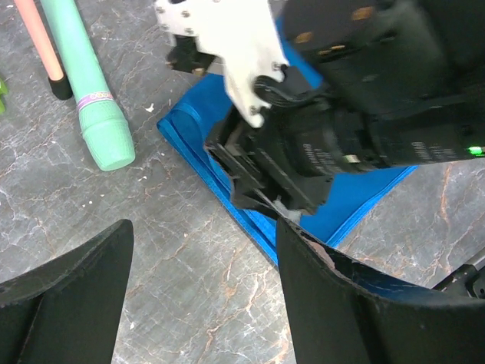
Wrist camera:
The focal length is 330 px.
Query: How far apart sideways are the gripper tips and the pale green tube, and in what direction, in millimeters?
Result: 93 left
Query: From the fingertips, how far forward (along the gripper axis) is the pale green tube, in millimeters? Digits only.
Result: 159
